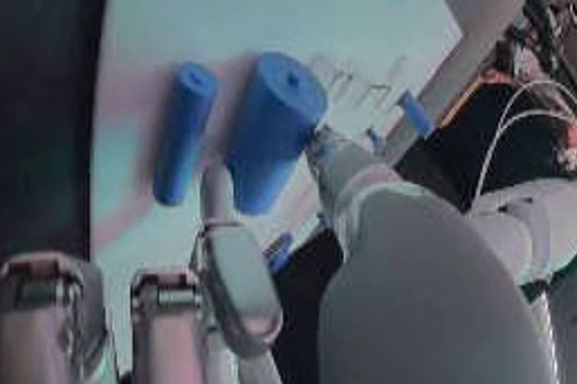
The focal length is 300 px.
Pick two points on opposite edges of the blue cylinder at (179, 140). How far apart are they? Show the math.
True size ≈ 4.8 cm
Edge pixels: (163, 202), (200, 65)
Size in the image = √((200 − 163)² + (202 − 65)²) = 142 px
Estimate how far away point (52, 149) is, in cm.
7.9
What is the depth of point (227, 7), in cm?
8.9
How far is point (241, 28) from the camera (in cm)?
10.0
